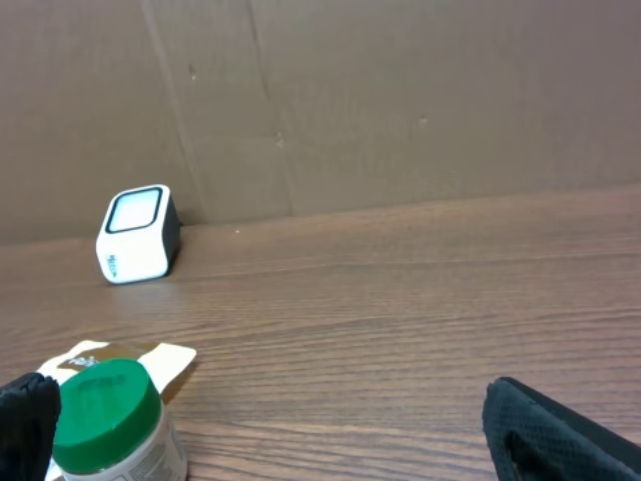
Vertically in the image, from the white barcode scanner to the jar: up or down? Down.
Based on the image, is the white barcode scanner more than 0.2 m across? No.
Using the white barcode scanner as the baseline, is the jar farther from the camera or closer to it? Closer.
